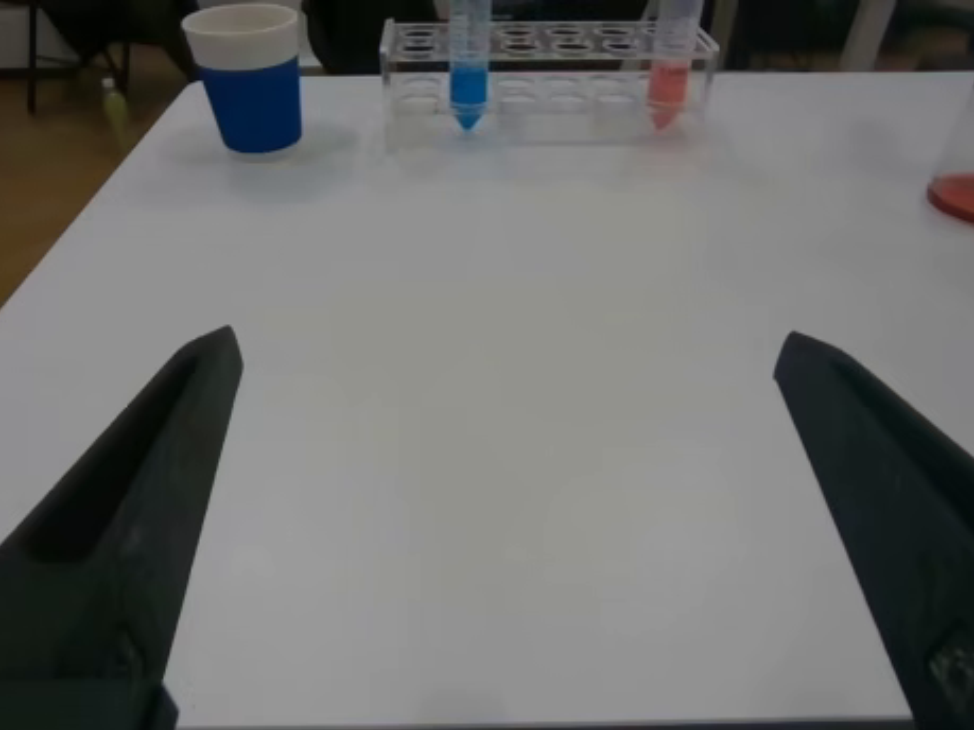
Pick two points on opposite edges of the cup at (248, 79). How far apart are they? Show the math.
Real span ≈ 6.4 cm
Edges: (201, 80), (297, 78)
Span in the image = √((297 - 201)² + (80 - 78)²) = 96 px
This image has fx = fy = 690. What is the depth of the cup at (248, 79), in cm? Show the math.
Depth = focal length × real span / span in the image = 690 × 6.4 / 96 = 46.0 cm
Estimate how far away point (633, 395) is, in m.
0.315
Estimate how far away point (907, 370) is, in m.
0.329
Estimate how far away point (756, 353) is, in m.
0.337
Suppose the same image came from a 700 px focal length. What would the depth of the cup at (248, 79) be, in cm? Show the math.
Depth = focal length × real span / span in the image = 700 × 6.4 / 96 = 46.7 cm
